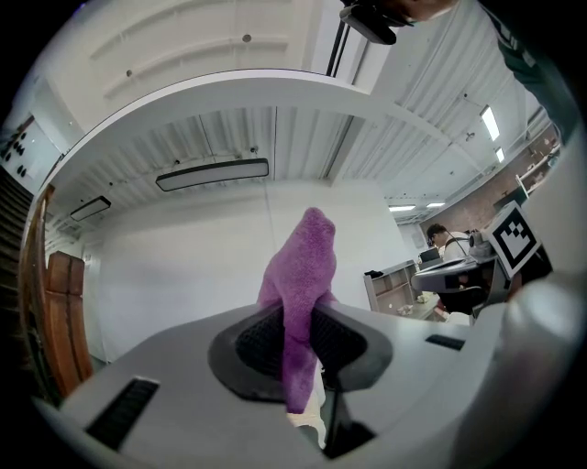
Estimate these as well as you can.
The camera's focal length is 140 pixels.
The distance from the camera to point <297, 104> is 85.3 cm.
The distance from the camera to point <248, 128> comes out to 115.8 cm.
Behind point <357, 135>, at a greater camera distance, sits point <359, 222>, by 60.9 cm.
The straight-line distance between the cloth at <299, 283> and point <211, 309> is 160.0 cm.
